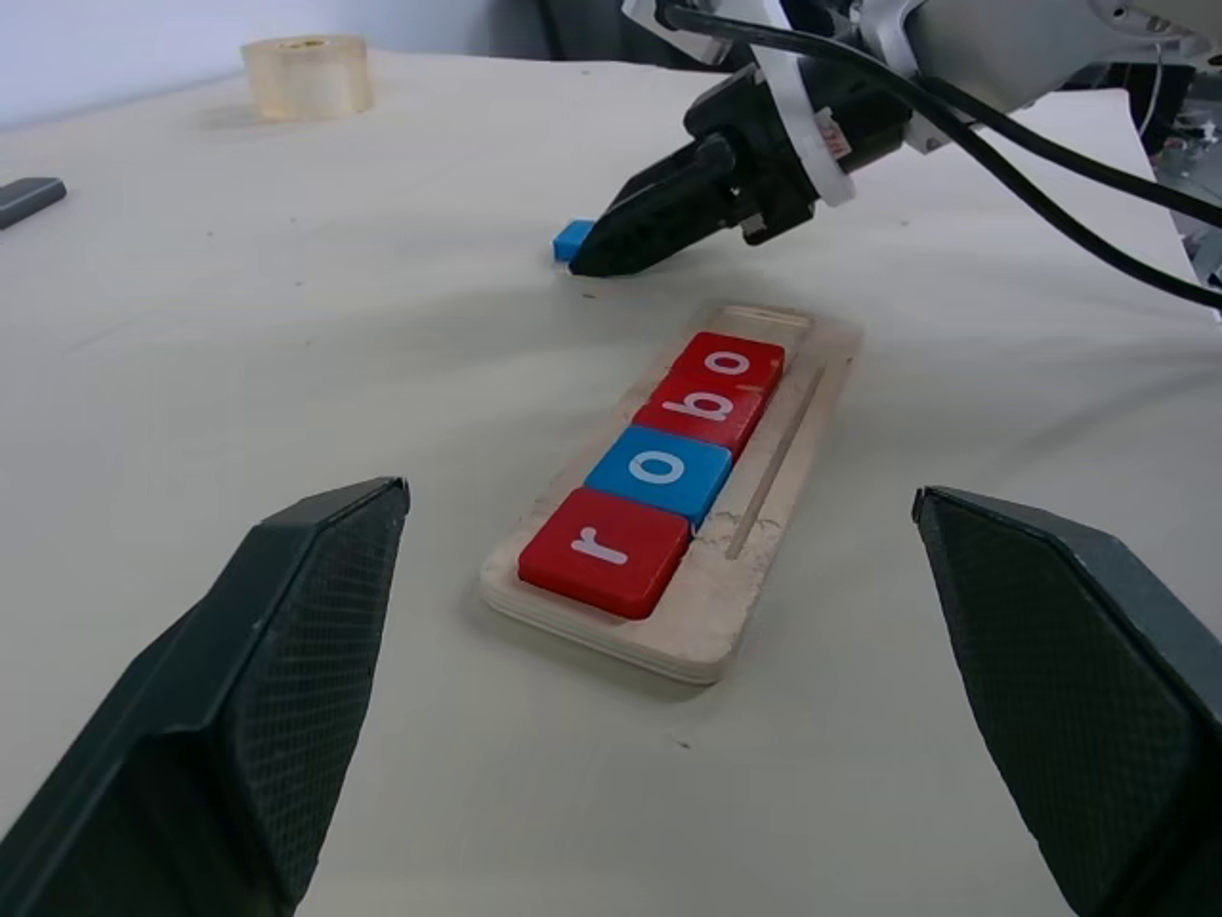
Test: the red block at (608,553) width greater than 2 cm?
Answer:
Yes
